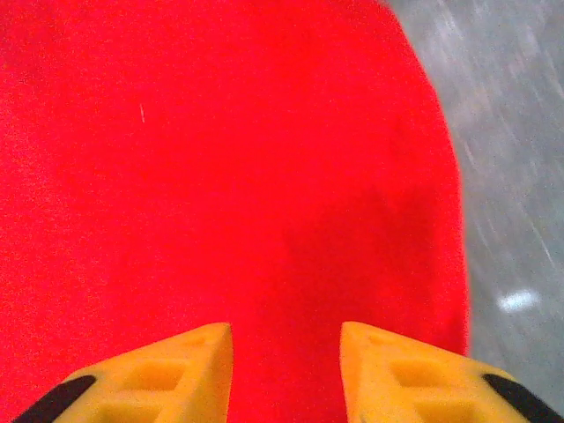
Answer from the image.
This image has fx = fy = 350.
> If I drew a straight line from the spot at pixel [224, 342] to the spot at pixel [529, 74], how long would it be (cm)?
11.5 cm.
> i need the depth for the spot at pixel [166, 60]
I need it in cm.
12.7 cm.
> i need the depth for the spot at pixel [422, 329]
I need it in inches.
4.8 in.
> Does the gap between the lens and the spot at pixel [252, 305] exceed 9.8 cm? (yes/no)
Yes.
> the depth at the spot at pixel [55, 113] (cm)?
14.2 cm.
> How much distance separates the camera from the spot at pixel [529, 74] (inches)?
4.0 in.
